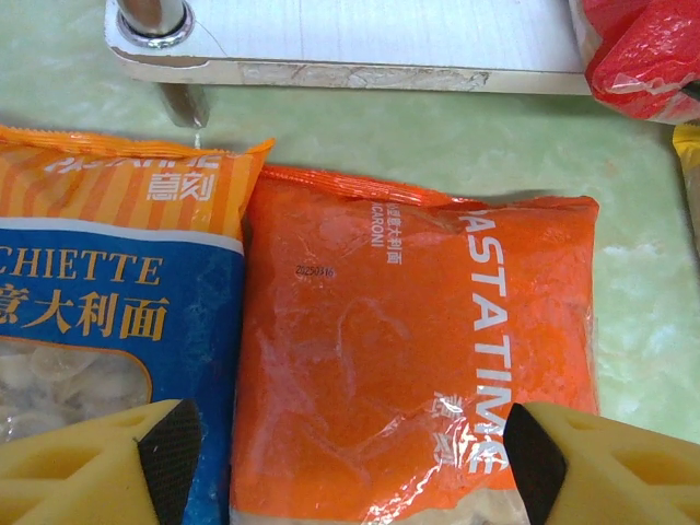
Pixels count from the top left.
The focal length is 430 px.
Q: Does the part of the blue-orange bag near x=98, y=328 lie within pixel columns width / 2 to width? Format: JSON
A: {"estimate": "no"}
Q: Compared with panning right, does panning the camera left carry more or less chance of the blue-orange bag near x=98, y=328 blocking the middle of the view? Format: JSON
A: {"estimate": "more"}
